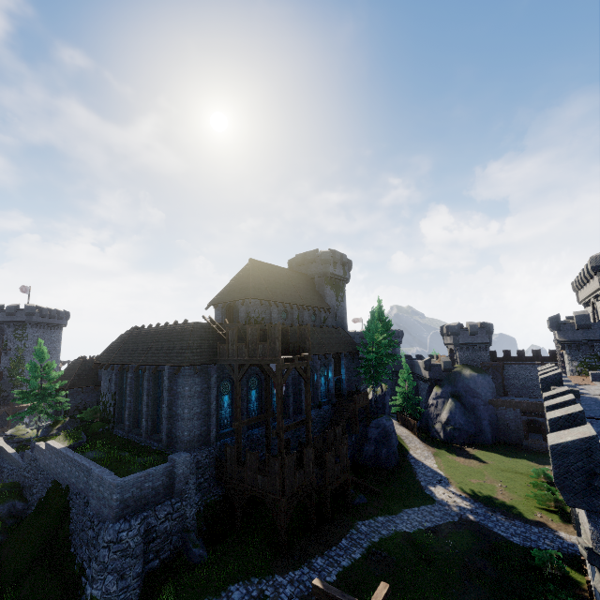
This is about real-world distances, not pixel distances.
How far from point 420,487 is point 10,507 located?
36.4m

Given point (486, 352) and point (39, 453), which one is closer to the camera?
point (39, 453)

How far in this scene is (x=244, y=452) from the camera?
2367cm

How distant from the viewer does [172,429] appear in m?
21.6

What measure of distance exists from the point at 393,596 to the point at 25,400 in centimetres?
3324

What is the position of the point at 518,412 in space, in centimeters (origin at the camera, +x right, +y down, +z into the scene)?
(3092, 1582, 4238)

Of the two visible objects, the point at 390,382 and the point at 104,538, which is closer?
the point at 104,538

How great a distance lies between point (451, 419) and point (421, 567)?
99.5 feet

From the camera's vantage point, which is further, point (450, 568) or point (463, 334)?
point (463, 334)

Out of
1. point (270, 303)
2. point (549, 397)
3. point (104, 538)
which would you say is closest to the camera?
point (104, 538)

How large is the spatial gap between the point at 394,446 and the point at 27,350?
63478 mm

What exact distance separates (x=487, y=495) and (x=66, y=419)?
4285 cm

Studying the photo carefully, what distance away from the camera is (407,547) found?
796 inches

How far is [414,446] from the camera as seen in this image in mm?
41219

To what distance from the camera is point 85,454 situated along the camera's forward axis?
69.9ft

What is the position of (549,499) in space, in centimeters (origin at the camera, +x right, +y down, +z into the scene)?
(2215, 1766, 2659)

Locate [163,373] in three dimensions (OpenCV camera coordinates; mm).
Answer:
(-10330, 5573, 22719)

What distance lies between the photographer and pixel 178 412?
70.2ft

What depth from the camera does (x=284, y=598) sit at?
14.5m

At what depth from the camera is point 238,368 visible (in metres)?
20.8

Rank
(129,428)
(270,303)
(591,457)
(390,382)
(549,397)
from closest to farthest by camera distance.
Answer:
(591,457), (549,397), (129,428), (270,303), (390,382)

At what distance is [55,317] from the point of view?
199ft

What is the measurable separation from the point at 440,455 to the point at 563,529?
15.7m
